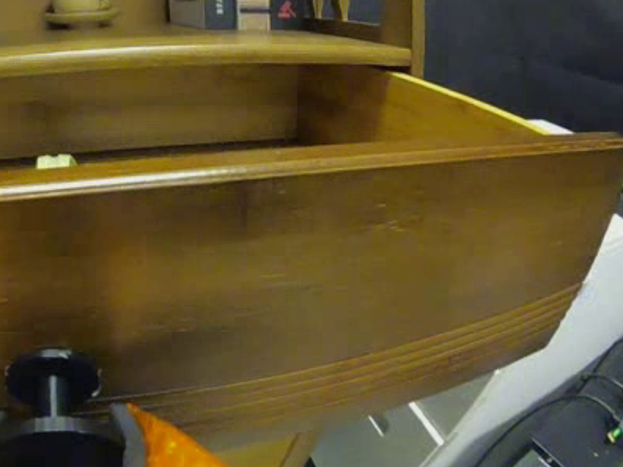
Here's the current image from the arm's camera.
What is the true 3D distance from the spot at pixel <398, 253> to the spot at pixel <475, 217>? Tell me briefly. About 3.8 centimetres, straight-line.
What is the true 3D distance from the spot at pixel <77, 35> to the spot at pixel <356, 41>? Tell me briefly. About 24.9 centimetres, straight-line.
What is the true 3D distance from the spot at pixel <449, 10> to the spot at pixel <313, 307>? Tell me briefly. About 130.4 centimetres, straight-line.
